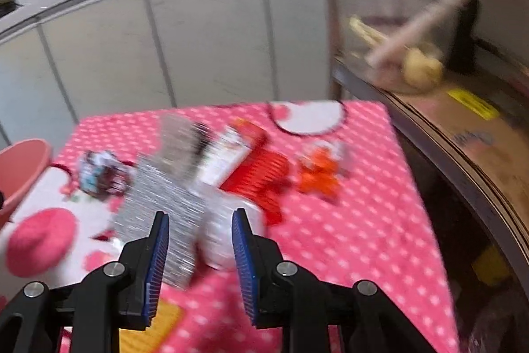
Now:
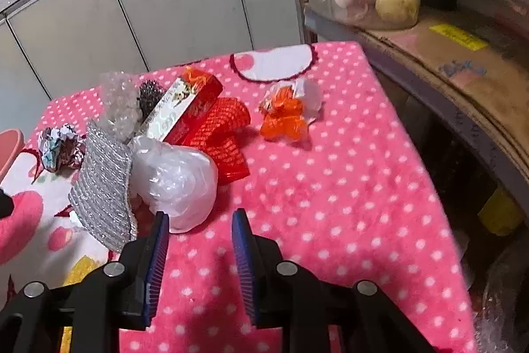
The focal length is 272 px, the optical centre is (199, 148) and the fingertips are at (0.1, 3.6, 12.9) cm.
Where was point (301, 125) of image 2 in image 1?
[333, 182]
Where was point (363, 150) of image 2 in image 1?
[381, 209]
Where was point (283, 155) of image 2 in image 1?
[314, 207]
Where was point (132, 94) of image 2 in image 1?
[187, 138]
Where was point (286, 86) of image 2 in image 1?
[323, 146]
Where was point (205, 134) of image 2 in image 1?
[251, 184]
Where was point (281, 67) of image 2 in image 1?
[315, 122]
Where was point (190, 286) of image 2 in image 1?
[205, 316]
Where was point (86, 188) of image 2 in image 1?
[135, 220]
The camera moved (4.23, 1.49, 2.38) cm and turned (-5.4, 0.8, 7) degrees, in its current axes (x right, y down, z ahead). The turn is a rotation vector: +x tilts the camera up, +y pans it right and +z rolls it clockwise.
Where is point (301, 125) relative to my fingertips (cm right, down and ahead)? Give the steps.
Match in image 1: (333, 182)
Lens distortion: too large to triangulate
Depth by eye ~ 21.1 cm
Right of the camera ~ 8.4 cm
Down from the camera ~ -1.9 cm
From the fingertips = (right, down, depth) - fingertips = (8.4, -1.9, 21.1) - (0.1, 3.6, 12.9) = (8.3, -5.5, 8.2) cm
Between the fingers? no
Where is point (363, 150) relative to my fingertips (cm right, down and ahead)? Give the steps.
Match in image 1: (381, 209)
Lens distortion: too large to triangulate
Depth by eye ~ 20.4 cm
Right of the camera ~ 14.2 cm
Down from the camera ~ 0.3 cm
From the fingertips = (right, down, depth) - fingertips = (14.2, 0.3, 20.4) - (0.1, 3.6, 12.9) = (14.1, -3.3, 7.5) cm
Between the fingers? no
